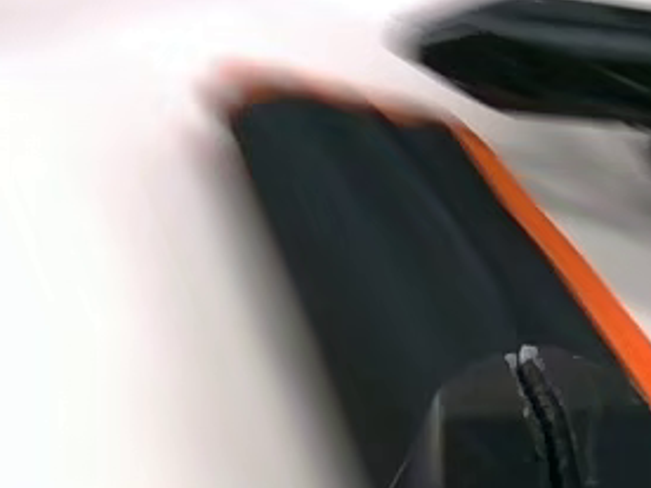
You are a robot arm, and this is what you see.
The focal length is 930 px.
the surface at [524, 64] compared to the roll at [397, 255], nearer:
the roll at [397, 255]
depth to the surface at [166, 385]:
19.4 cm
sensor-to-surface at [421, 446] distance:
7.3 cm
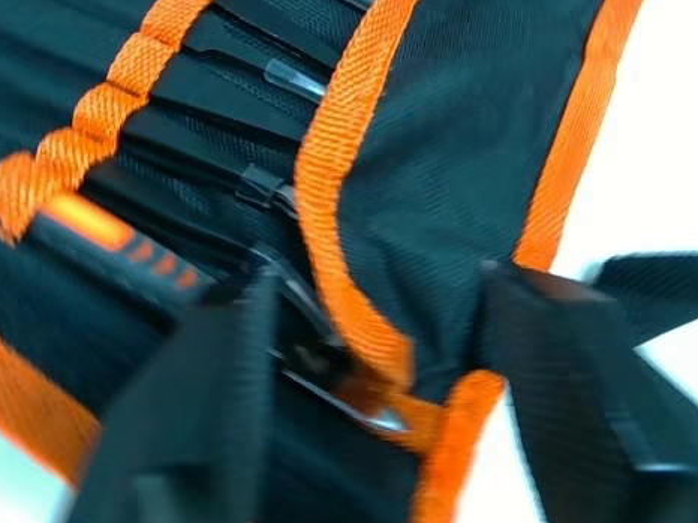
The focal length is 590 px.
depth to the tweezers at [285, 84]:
12.5 cm
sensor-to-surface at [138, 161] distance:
12.0 cm
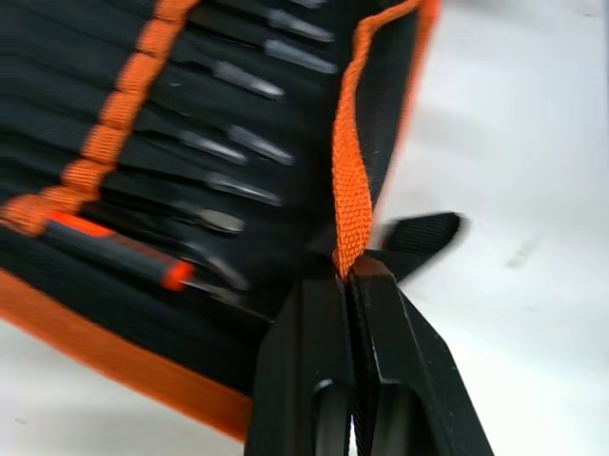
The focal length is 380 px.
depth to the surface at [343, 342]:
6.2 cm
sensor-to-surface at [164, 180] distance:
13.0 cm
